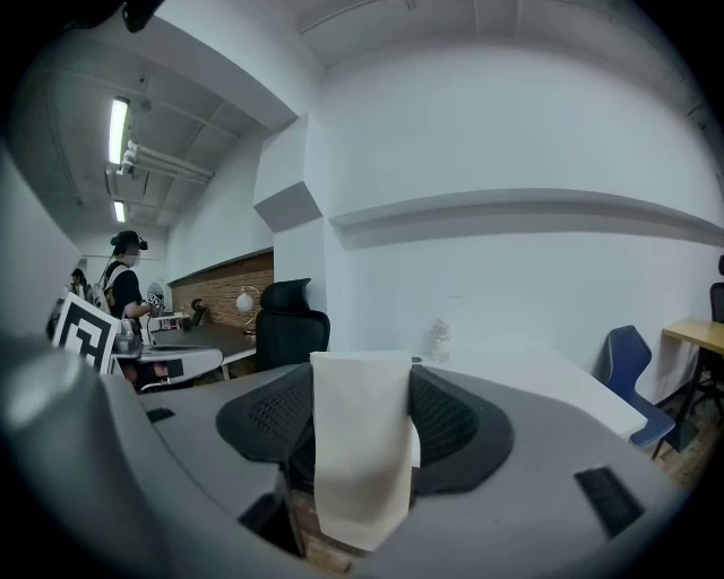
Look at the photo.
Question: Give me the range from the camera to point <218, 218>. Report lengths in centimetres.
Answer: 133.9 centimetres

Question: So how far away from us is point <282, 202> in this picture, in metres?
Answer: 0.741 metres

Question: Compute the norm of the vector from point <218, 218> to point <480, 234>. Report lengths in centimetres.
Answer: 211.1 centimetres

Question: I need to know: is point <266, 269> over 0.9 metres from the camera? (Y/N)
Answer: Y

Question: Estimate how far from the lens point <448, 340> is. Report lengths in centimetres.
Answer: 64.2 centimetres

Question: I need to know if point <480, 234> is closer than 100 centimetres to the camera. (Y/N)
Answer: Y

